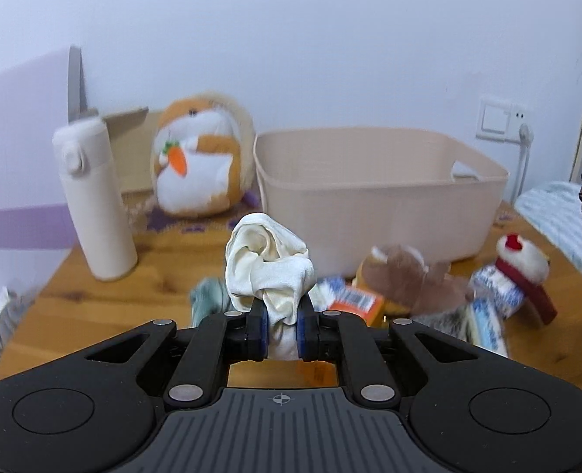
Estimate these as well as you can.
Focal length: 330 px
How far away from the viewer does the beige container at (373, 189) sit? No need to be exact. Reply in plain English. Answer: The scene depth at the beige container at (373, 189) is 0.28 meters.
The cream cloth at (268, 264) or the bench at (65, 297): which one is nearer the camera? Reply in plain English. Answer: Of the cream cloth at (268, 264) and the bench at (65, 297), the shallower in depth is the cream cloth.
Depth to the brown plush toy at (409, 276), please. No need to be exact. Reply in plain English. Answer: The image puts the brown plush toy at (409, 276) at a depth of 0.27 meters.
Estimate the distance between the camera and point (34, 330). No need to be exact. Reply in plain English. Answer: From the lens, point (34, 330) is about 0.27 meters away.
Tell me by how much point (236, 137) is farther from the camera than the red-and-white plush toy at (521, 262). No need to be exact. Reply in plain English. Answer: From the camera, point (236, 137) is more distant than the red-and-white plush toy at (521, 262) by 0.15 meters.
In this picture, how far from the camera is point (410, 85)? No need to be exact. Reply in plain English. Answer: The range from the camera to point (410, 85) is 0.54 meters.
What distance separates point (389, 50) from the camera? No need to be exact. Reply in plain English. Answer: Point (389, 50) is at a depth of 0.50 meters.
